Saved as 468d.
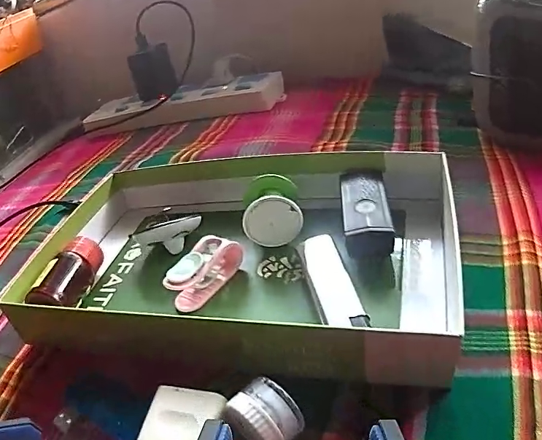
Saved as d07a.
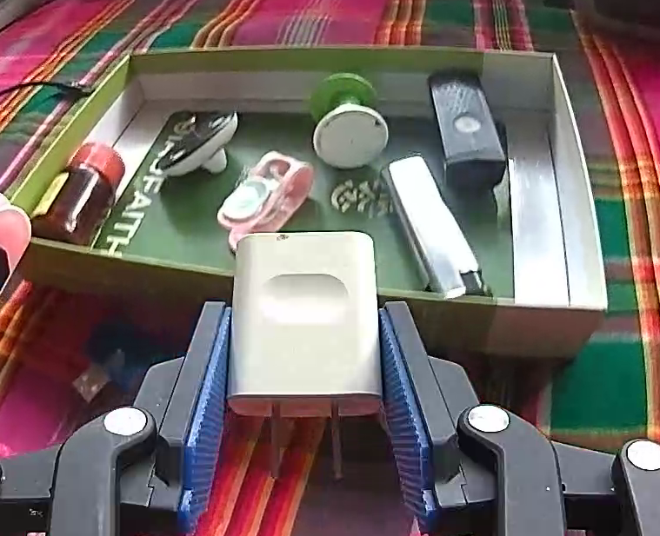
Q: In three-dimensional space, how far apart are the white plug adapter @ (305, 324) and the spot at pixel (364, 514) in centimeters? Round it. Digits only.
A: 8
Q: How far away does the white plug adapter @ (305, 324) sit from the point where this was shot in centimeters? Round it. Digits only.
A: 11
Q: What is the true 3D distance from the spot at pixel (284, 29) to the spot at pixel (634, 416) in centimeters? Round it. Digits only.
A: 31
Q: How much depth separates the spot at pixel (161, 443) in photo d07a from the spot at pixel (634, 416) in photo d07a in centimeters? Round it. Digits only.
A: 8
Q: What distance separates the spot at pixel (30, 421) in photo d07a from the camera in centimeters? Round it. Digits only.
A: 19
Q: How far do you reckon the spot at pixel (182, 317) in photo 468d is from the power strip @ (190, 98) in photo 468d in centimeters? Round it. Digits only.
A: 38
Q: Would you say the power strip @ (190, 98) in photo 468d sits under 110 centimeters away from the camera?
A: Yes.
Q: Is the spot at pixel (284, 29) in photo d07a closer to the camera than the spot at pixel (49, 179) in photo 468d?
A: Yes.
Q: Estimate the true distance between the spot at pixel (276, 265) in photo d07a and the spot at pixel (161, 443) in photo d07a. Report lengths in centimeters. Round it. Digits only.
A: 5
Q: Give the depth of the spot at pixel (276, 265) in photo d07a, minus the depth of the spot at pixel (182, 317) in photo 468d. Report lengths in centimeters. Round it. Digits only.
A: -6
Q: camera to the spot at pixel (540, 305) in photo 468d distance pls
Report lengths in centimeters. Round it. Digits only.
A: 19
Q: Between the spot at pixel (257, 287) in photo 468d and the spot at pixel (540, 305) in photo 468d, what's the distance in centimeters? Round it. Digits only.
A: 15
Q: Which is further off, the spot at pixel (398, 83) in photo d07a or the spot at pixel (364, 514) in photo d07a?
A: spot at pixel (398, 83) in photo d07a
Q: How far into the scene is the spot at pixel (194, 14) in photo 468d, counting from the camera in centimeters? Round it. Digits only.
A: 56
